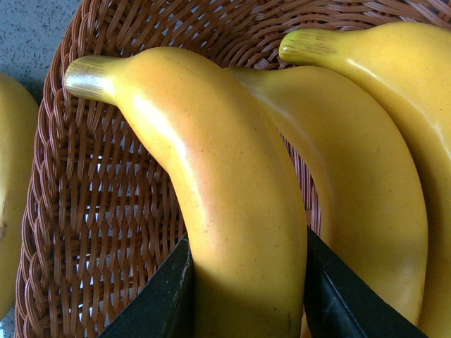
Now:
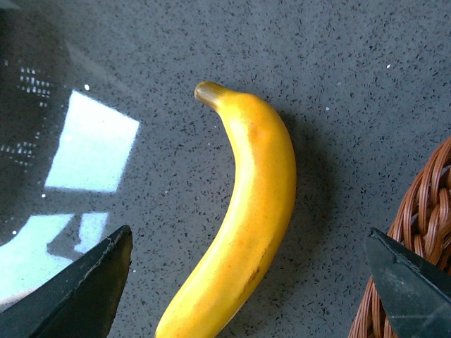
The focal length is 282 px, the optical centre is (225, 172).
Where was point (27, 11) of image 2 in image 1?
out of view
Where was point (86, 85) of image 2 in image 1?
out of view
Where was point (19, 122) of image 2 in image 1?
out of view
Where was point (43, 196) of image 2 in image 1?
out of view
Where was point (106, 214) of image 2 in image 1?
out of view
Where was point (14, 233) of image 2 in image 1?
out of view
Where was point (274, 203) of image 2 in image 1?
[2, 159]
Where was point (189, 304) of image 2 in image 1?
out of view
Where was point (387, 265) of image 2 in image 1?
on the gripper
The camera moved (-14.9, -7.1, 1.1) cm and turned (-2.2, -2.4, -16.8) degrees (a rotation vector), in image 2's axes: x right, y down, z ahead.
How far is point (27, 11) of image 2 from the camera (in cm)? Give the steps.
Same point in image 1: out of view, so can't triangulate
Depth by eye ≈ 28.4 cm
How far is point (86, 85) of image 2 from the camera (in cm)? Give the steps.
Same point in image 1: out of view, so can't triangulate
Depth by eye ≈ 25.4 cm
